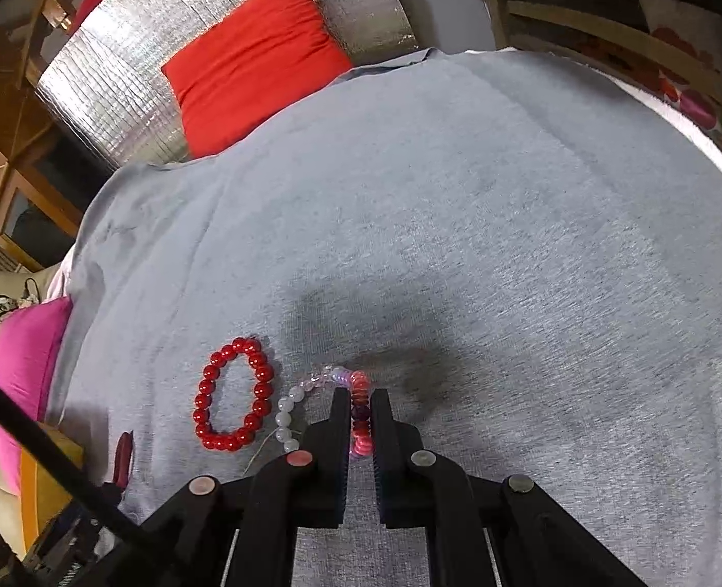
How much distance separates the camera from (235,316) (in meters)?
0.200

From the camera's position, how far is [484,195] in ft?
0.567

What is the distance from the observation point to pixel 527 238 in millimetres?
147

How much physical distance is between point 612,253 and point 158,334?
13.18 inches

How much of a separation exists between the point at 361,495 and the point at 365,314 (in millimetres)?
88

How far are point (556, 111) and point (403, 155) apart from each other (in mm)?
140

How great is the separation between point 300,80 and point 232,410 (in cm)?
59.6

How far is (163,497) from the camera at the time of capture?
145mm

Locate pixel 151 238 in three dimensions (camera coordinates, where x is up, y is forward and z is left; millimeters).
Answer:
(87, 393, 312)

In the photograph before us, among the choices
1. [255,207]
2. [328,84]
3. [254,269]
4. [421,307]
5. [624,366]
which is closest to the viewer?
[624,366]

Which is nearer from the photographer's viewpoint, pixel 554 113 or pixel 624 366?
pixel 624 366

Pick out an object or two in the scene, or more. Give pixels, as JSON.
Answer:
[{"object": "red bead bracelet", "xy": [232, 394]}, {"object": "multicoloured bead bracelet", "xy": [358, 414]}]

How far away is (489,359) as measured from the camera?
0.125 meters

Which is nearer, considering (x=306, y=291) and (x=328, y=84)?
(x=306, y=291)

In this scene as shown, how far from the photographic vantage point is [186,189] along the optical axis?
42.4 centimetres

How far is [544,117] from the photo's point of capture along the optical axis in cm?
19.0

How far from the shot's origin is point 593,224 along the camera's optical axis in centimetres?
13.4

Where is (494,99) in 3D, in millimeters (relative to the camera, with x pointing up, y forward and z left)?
(172, 222, -117)
